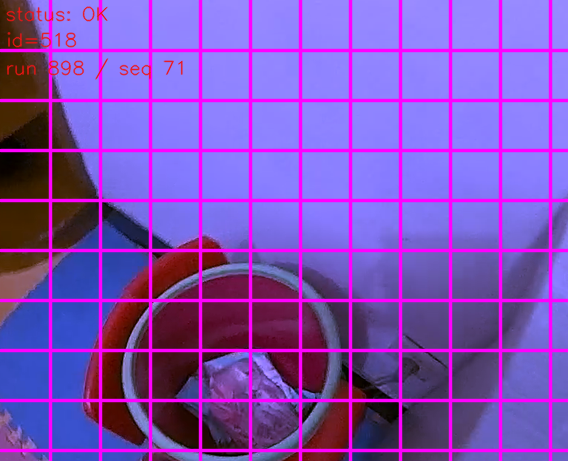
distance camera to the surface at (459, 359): 23.3 inches
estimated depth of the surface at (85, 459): 32.4 inches
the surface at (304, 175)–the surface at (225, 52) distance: 6.9 inches
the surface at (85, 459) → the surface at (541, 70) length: 40.2 inches
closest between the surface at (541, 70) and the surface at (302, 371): the surface at (541, 70)
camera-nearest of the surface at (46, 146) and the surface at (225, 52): the surface at (225, 52)
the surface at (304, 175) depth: 21.5 inches
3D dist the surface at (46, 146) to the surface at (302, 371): 30.9 inches
